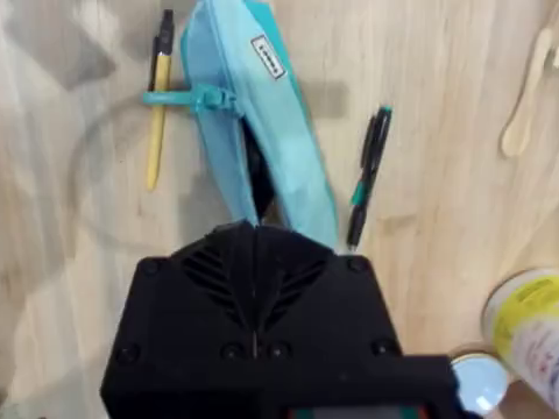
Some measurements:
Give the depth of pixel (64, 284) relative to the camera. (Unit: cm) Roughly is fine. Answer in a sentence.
Relative to the camera, pixel (64, 284) sits at a depth of 38 centimetres.
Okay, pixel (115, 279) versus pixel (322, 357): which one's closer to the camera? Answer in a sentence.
Between pixel (115, 279) and pixel (322, 357), the one that comes first in depth is pixel (322, 357).
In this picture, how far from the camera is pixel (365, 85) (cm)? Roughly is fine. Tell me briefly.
The depth at pixel (365, 85) is 37 centimetres.
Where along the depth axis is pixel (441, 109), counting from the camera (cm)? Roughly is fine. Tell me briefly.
Looking through the camera, pixel (441, 109) is about 38 centimetres away.
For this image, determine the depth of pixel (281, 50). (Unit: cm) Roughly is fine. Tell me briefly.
The camera sees pixel (281, 50) at a depth of 32 centimetres.
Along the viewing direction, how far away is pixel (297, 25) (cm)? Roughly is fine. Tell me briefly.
Along the camera's viewing axis, pixel (297, 25) is 34 centimetres out.
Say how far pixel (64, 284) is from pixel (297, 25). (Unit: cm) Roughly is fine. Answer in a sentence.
The actual distance between pixel (64, 284) and pixel (297, 25) is close to 31 centimetres.
